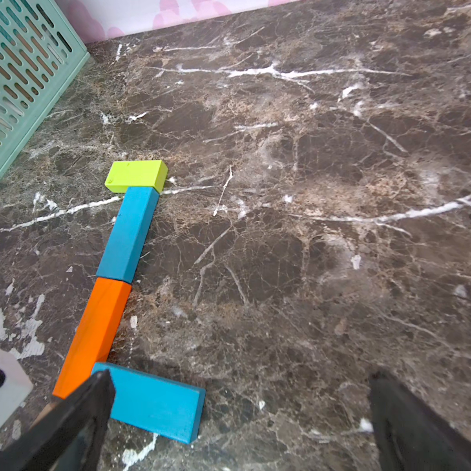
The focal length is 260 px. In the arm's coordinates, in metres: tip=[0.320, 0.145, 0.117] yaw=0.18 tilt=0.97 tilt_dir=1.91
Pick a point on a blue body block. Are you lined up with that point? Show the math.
Blue body block: at (157, 402)
Going straight down, the gripper lands at: (274, 387)
Offset right in the image ≈ -0.081 m
Offset up in the image ≈ -0.009 m
Image right, in the arm's axes = (cos(yaw), sin(yaw)) = (cos(0.18), sin(0.18)) = (0.984, 0.179)
Image up, in the arm's axes = (-sin(yaw), cos(yaw)) = (-0.179, 0.984)
Move = offset right * image right + offset up * image up = -0.081 * (0.984, 0.179) + (-0.009) * (-0.179, 0.984) = (-0.078, -0.023) m
New position = tip + move = (0.320, 0.145) + (-0.078, -0.023) = (0.242, 0.122) m
Length of the move = sqrt((-0.078)^2 + (-0.023)^2) = 0.081 m
Lined up (within 0.02 m)? 0.081 >= 0.02, so no
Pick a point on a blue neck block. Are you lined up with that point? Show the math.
Blue neck block: at (130, 235)
Going straight down, the gripper lands at: (274, 387)
Offset right in the image ≈ -0.125 m
Offset up in the image ≈ 0.116 m
Image right, in the arm's axes = (cos(yaw), sin(yaw)) = (cos(0.18), sin(0.18)) = (0.984, 0.179)
Image up, in the arm's axes = (-sin(yaw), cos(yaw)) = (-0.179, 0.984)
Move = offset right * image right + offset up * image up = -0.125 * (0.984, 0.179) + 0.116 * (-0.179, 0.984) = (-0.144, 0.092) m
New position = tip + move = (0.320, 0.145) + (-0.144, 0.092) = (0.176, 0.237) m
Length of the move = sqrt((-0.144)^2 + 0.092^2) = 0.171 m
Lined up (within 0.02 m)? 0.171 >= 0.02, so no
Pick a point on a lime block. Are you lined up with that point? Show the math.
Lime block: at (136, 176)
Going straight down, the gripper lands at: (274, 387)
Offset right in the image ≈ -0.130 m
Offset up in the image ≈ 0.180 m
Image right, in the arm's axes = (cos(yaw), sin(yaw)) = (cos(0.18), sin(0.18)) = (0.984, 0.179)
Image up, in the arm's axes = (-sin(yaw), cos(yaw)) = (-0.179, 0.984)
Move = offset right * image right + offset up * image up = -0.130 * (0.984, 0.179) + 0.180 * (-0.179, 0.984) = (-0.160, 0.154) m
New position = tip + move = (0.320, 0.145) + (-0.160, 0.154) = (0.160, 0.299) m
Length of the move = sqrt((-0.160)^2 + 0.154^2) = 0.222 m
Lined up (within 0.02 m)? 0.222 >= 0.02, so no
